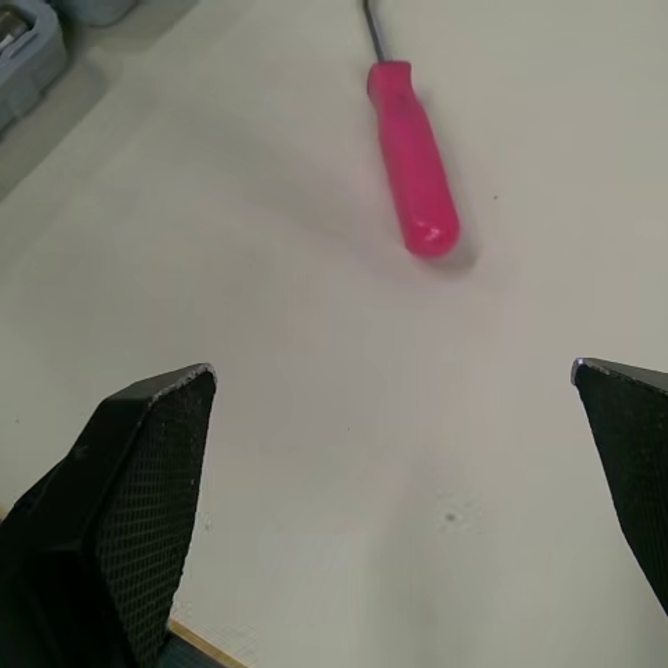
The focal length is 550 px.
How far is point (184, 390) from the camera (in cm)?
8.6
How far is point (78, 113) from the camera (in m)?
0.210
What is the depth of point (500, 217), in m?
0.216
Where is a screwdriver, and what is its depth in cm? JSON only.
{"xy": [412, 160], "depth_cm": 20.3}
